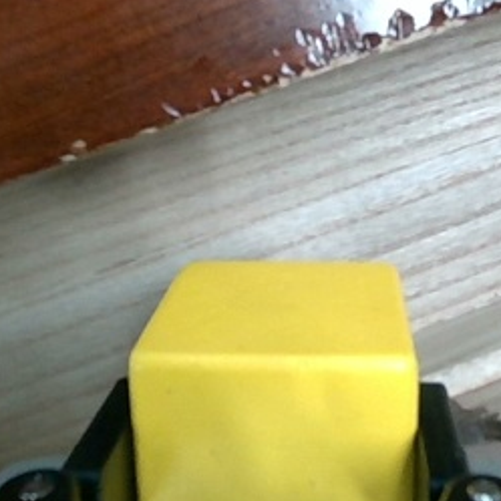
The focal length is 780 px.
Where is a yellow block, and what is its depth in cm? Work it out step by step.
Pixel: (272, 459)
Endpoints: (133, 434), (417, 434)
Size in pixels = 417 - 133 = 284 px
Real size ~ 4.9 cm
Depth = focal length * real size / size in pixels = 780 * 4.9 / 284 = 13.5 cm
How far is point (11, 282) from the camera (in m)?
0.251
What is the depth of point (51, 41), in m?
0.169
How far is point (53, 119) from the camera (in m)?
0.169
